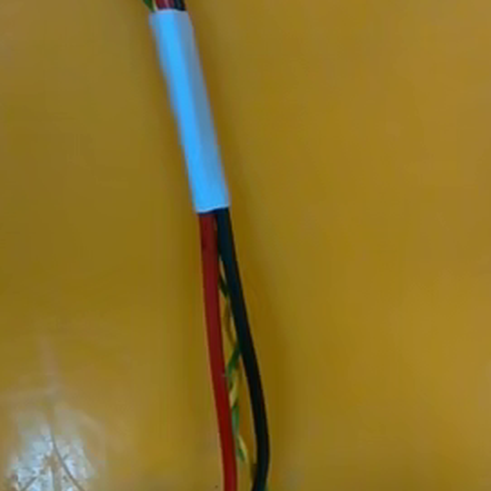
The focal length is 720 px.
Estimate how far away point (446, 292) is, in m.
0.10
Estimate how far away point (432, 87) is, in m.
0.09
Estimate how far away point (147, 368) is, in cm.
10.3
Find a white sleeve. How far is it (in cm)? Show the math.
Position in the image: (194, 118)
Edges: (168, 9), (214, 210)
Apparent size = sqrt((214 - 168)^2 + (210 - 9)^2) = 206 px
True size ≈ 2.5 cm
Distance = focal length * true size / apparent size = 720 * 2.5 / 206 = 8.7 cm
